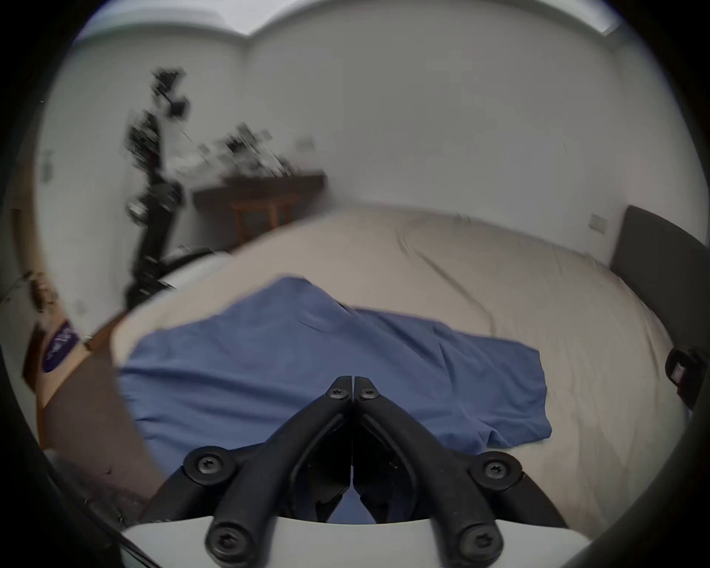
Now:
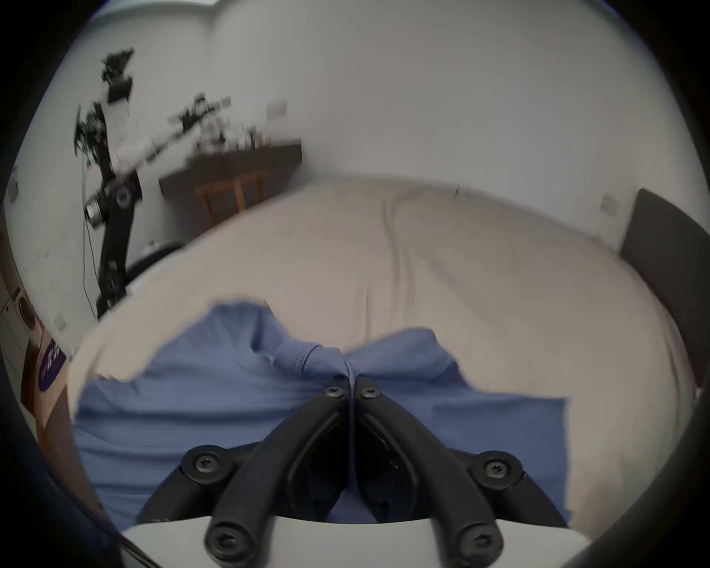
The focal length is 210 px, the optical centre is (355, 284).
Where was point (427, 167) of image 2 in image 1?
[435, 196]
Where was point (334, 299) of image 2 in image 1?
[372, 290]
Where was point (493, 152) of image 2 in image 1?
[491, 181]
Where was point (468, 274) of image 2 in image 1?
[464, 278]
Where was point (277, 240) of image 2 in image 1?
[320, 252]
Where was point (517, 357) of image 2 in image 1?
[498, 327]
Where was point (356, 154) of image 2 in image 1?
[373, 184]
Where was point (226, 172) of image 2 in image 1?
[262, 194]
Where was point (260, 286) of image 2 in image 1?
[316, 281]
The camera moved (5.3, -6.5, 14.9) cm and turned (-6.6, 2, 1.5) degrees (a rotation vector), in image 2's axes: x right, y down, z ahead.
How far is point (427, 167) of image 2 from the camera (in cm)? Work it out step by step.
Match in image 1: (435, 196)
Lens distortion: too large to triangulate
Estimated depth ≈ 98.1 cm
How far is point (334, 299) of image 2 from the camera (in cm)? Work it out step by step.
Match in image 1: (372, 290)
Lens distortion: small
Without the rotation = (372, 290) rotated by (6.6, -2, -1.5) degrees = (365, 265)
Parallax in y = 265 - 299 = -34 px
Pixels from centre = 265 - 284 = -19 px
Depth = (focal length × move down - pixels from centre × move ahead) / parallax = (210 × (-6.5) - (-19) × 14.9) / (-34) = (-1365 - (-283.1)) / (-34) = -1081.9 / (-34) = 31.8 cm
